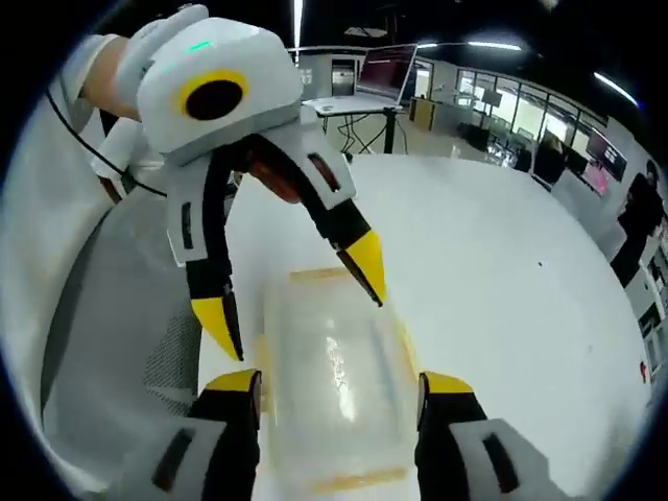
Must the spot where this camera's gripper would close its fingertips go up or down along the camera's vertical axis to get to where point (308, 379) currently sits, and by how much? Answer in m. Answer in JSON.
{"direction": "down", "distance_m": 0.061}

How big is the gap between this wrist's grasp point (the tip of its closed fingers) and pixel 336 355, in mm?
99

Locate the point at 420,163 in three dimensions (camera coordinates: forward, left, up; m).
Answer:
(0.562, -0.247, 0.297)

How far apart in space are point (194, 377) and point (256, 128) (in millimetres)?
278

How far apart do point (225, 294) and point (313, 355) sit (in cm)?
13.4

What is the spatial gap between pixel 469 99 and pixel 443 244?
15.852ft

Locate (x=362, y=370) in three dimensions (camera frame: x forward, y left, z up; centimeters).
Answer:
(20.6, -2.8, -10.8)

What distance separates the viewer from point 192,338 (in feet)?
0.79

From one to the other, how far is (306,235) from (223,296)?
24.0cm

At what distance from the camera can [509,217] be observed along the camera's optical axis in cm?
39.0

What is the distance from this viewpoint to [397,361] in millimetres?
210

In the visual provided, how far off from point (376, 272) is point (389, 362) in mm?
132

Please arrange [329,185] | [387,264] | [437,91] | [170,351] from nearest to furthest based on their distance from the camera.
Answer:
[329,185] → [170,351] → [387,264] → [437,91]

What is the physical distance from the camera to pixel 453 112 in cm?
317.8

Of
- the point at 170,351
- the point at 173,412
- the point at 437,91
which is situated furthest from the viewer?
the point at 437,91

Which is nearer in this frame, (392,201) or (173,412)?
(173,412)

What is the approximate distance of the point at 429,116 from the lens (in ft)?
10.83

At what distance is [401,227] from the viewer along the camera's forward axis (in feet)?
1.17

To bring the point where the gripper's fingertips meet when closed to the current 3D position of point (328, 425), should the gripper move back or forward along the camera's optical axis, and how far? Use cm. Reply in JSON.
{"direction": "forward", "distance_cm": 4.0}

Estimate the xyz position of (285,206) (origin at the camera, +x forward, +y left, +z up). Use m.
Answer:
(0.406, 0.096, 0.113)

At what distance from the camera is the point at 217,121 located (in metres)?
0.07

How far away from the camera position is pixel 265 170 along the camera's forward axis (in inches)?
5.31

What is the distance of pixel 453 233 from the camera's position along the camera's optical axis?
0.35 metres

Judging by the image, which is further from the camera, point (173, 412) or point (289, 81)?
point (173, 412)

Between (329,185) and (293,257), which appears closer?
(329,185)

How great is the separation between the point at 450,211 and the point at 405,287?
0.754 ft

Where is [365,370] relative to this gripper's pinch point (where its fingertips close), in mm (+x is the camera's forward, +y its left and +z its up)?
(78, -20, -52)
